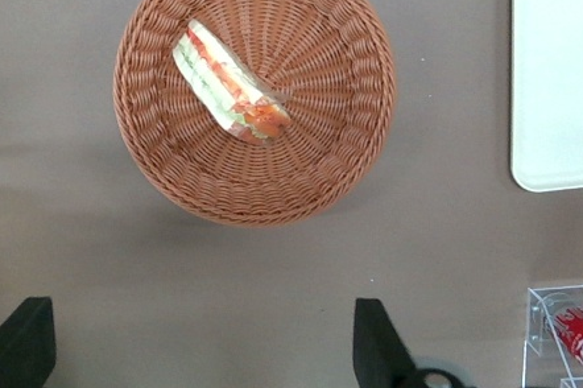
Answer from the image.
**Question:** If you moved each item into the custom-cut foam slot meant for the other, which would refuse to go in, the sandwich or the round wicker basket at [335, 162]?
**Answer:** the round wicker basket

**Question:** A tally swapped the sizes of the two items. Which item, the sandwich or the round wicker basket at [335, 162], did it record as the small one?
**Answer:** the round wicker basket

